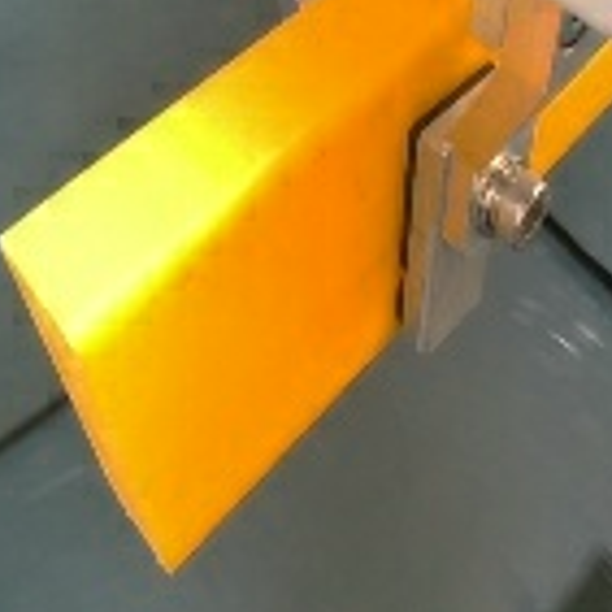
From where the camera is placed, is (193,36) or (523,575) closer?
(523,575)

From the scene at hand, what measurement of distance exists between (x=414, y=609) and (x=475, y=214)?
196mm

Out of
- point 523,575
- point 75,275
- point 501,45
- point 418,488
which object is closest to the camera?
point 75,275

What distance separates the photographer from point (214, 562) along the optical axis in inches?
11.71

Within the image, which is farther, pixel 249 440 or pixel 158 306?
pixel 249 440

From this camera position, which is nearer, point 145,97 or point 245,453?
point 245,453

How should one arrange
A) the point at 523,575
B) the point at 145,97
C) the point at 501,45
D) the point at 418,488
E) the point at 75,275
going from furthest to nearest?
the point at 145,97, the point at 418,488, the point at 523,575, the point at 501,45, the point at 75,275

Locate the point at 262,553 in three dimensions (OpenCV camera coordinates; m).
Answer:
(-0.019, 0.083, 0.299)

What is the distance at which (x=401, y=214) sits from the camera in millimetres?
133

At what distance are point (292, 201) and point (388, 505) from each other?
0.720 feet

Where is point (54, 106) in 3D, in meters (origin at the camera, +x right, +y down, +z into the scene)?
(-0.116, -0.068, 0.329)

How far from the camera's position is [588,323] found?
36.1 cm

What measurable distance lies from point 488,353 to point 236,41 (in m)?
0.178

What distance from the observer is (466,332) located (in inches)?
14.11

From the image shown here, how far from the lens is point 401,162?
126mm

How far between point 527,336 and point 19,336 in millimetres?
253

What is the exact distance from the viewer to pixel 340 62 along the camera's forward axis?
4.58 inches

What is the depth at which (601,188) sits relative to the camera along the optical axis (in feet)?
1.225

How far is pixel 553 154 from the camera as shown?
17.5 centimetres

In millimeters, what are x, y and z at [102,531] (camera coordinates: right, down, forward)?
(-92, 77, 306)

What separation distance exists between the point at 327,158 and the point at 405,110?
0.018 m

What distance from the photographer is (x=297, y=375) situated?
0.129 meters
